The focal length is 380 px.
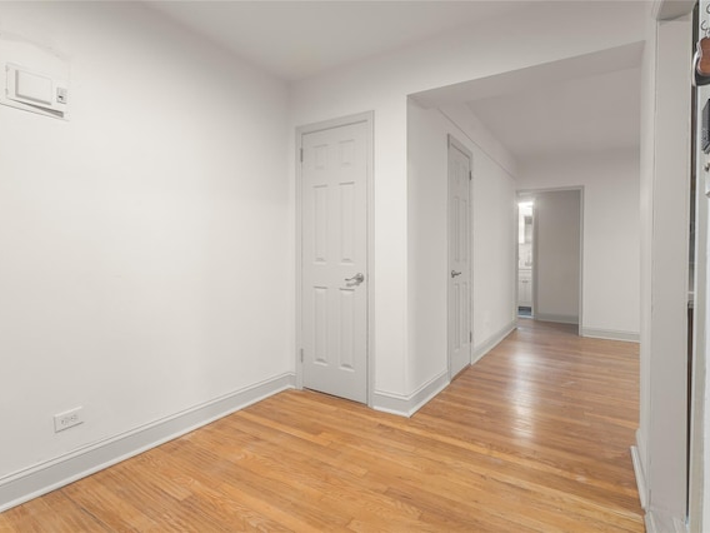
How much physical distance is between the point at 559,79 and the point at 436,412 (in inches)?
96.5

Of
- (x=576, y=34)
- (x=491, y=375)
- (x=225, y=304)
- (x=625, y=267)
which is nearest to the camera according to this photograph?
(x=576, y=34)

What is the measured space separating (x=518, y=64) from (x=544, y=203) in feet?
16.6

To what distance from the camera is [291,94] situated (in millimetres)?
3351

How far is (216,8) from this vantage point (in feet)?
7.57

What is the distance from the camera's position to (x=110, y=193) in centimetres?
210

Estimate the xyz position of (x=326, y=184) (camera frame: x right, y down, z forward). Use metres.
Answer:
(-0.24, -0.68, 3.16)

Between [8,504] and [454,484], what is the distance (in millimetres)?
2142

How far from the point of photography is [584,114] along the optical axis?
13.7ft

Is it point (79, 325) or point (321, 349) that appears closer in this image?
point (79, 325)

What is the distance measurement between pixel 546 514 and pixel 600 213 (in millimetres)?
4981

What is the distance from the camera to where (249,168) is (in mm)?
2971

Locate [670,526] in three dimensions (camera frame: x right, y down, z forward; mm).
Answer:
(1302, 1073, 1626)

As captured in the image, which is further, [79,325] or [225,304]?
[225,304]

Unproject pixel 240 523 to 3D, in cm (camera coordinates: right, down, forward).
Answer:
(-51, 114, 167)

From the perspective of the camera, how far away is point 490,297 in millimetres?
4903

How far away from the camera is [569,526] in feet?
5.58

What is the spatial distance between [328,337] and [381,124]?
1748mm

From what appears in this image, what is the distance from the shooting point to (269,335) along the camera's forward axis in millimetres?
3194

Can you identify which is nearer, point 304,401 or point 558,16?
point 558,16

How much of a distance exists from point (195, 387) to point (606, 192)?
5822 millimetres

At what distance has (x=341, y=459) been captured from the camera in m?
2.21

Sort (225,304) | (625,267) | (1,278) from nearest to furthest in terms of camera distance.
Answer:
(1,278) → (225,304) → (625,267)
